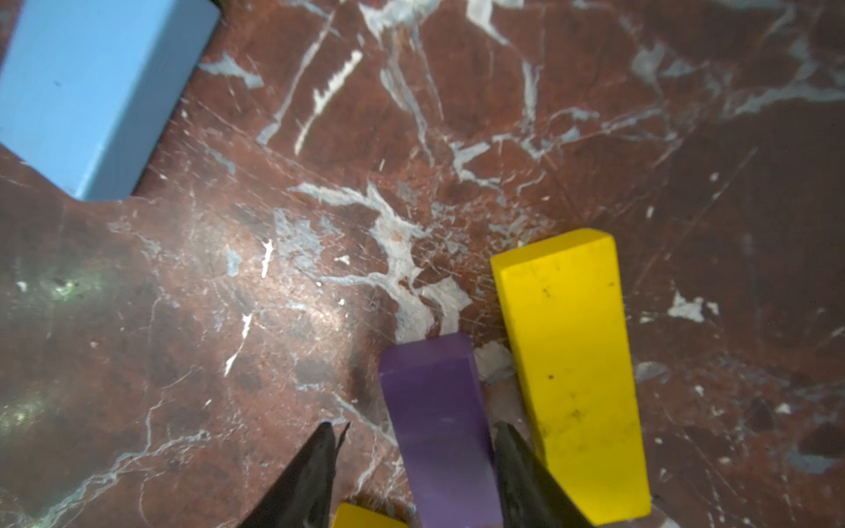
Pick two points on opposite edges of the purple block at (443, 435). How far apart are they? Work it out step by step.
Physical size ≈ 2.8 cm
Edge pixels: (398, 444), (487, 427)
Size in the image = √((487 - 398)² + (444 - 427)²) = 91 px
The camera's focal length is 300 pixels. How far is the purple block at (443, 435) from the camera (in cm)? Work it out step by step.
Depth = focal length × physical size / size in the image = 300 × 2.8 / 91 = 9.2 cm
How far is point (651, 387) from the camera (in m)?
0.102
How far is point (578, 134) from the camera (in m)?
0.084
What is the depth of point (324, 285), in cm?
9.8
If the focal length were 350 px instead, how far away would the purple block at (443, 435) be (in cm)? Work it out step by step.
Depth = focal length × physical size / size in the image = 350 × 2.8 / 91 = 10.8 cm
